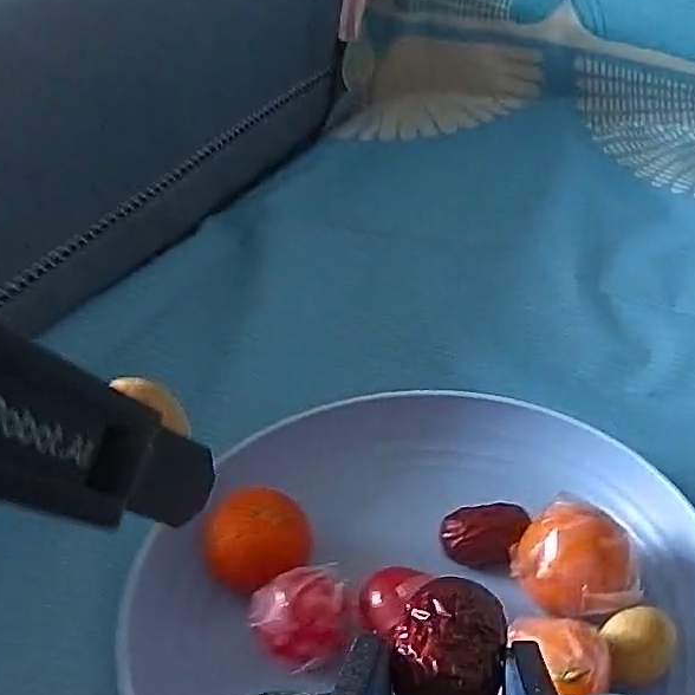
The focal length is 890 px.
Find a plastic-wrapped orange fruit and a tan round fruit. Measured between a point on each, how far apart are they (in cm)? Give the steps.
Plastic-wrapped orange fruit: pixel (572, 560), depth ~ 27.5 cm
Tan round fruit: pixel (637, 635), depth ~ 26.5 cm
Difference in the image plane ~ 2.9 cm
Depth difference = 27.5 - 26.5 = 1.0 cm
Straight-line distance = sqrt(difference in the image plane**2 + depth difference**2) = sqrt(2.9**2 + 1.0**2) = 3.1 cm
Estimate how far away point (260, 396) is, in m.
0.378
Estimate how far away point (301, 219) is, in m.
0.487
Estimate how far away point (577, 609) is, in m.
0.275
